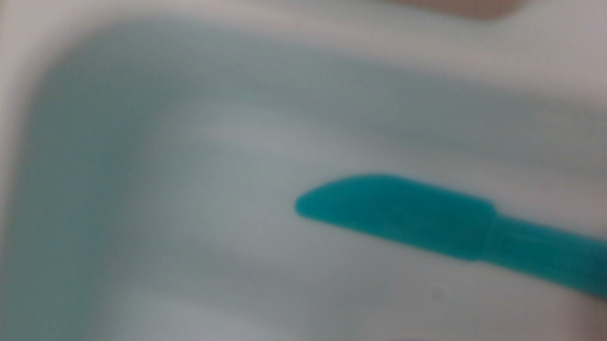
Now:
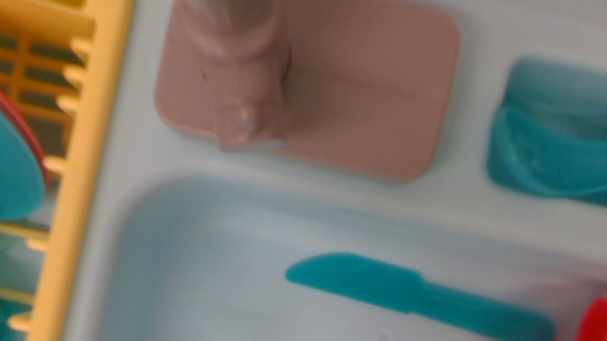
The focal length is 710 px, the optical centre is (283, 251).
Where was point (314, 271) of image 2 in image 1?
[335, 201]
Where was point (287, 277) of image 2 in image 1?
[295, 210]
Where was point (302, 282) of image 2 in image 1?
[317, 216]
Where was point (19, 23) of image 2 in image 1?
out of view
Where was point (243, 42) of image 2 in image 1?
out of view
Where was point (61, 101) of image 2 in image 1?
out of view
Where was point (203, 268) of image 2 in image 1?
[177, 198]
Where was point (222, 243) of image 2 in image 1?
[203, 163]
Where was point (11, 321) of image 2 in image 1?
out of view
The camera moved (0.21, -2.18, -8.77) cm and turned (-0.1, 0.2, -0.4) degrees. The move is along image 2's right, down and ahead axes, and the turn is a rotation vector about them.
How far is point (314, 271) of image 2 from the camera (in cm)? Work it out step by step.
Same point in image 1: (335, 201)
Lens distortion: small
Corrected for the turn = (335, 201) rotated by (0.1, -0.2, 0.4) degrees = (333, 200)
Disparity in y = 200 - 271 = -71 px
Pixels from centre = 200 - 251 = -51 px
Depth = (focal length * move down - pixels from centre * move ahead) / disparity = (710 * (-2.18) - (-51) * (-8.77)) / (-71) = (-1547.8 - 447.27) / (-71) = -1995.07 / (-71) = 28.1 cm
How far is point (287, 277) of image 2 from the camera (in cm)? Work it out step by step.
Same point in image 1: (295, 210)
Lens distortion: small
Corrected for the turn = (295, 210) rotated by (0.1, -0.2, 0.4) degrees = (293, 209)
Disparity in y = 209 - 277 = -68 px
Pixels from centre = 209 - 251 = -42 px
Depth = (focal length * move down - pixels from centre * move ahead) / disparity = (710 * (-2.18) - (-42) * (-8.77)) / (-68) = (-1547.8 - 368.34) / (-68) = -1916.14 / (-68) = 28.2 cm
